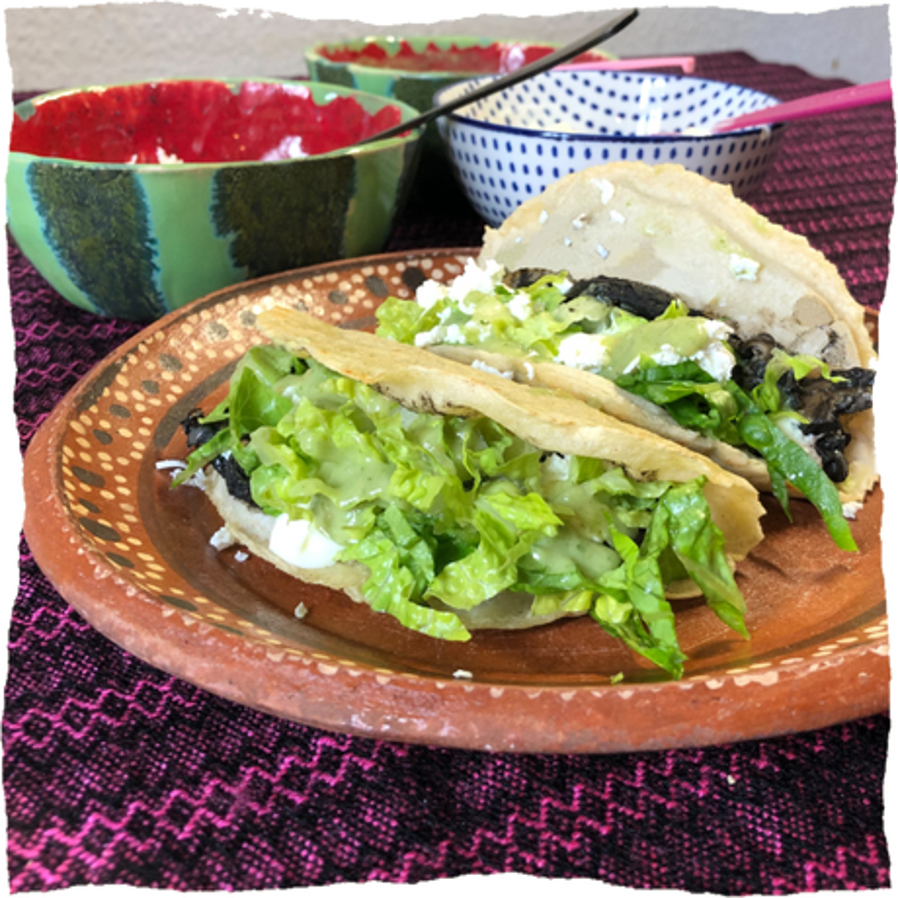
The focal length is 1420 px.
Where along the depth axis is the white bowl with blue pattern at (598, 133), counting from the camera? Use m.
0.606 m
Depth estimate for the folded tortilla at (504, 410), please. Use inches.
14.3 in
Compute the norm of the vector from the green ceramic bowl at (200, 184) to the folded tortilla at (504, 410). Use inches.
7.2 in
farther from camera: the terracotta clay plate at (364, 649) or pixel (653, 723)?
The terracotta clay plate at (364, 649)
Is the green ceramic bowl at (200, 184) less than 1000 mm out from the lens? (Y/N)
Y
